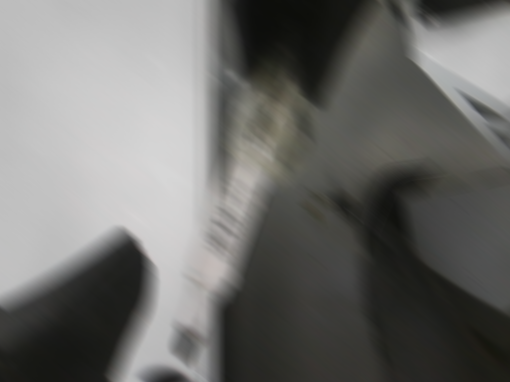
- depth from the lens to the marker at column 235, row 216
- About 5.1 inches.
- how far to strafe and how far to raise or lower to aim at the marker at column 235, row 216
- Left: 0.2 inches / up: 0.5 inches.
